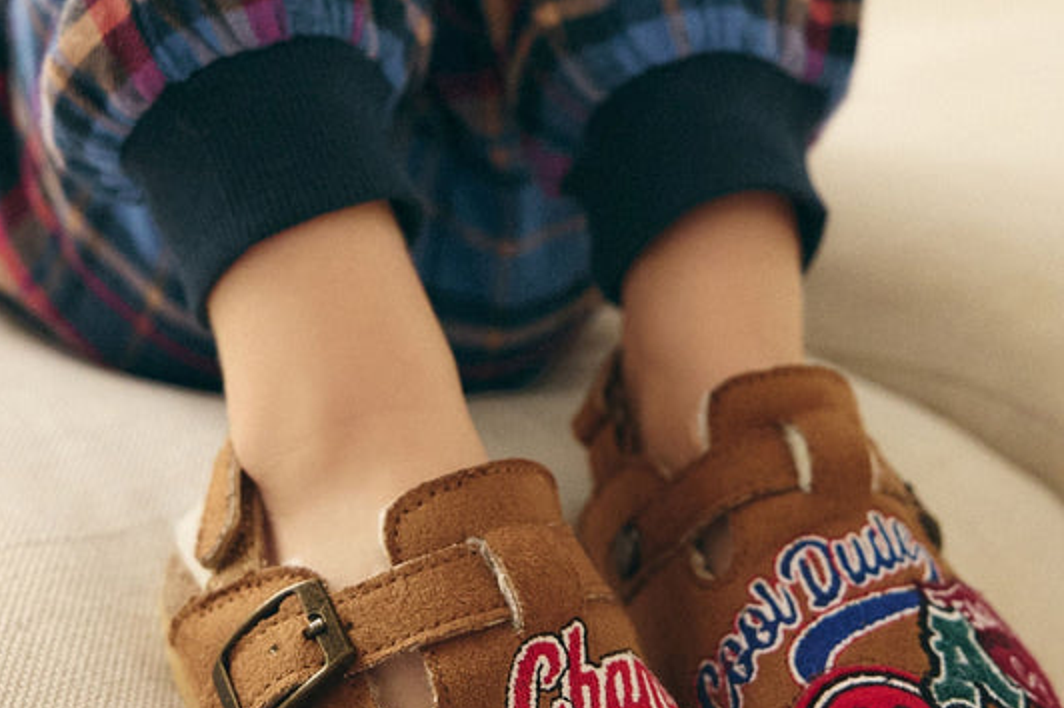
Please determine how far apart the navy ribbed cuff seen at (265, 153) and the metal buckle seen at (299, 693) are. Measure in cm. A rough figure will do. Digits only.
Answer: 13
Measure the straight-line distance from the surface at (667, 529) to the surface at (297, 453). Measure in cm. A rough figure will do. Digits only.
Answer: 10
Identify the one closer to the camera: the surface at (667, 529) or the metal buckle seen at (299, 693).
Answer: metal buckle seen at (299, 693)
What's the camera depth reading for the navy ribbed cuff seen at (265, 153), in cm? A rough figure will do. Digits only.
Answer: 43
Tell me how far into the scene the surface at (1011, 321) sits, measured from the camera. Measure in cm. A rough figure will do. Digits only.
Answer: 61
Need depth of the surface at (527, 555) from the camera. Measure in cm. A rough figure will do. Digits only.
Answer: 40
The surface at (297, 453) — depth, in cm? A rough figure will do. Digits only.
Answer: 43
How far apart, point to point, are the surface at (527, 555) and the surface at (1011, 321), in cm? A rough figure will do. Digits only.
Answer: 28
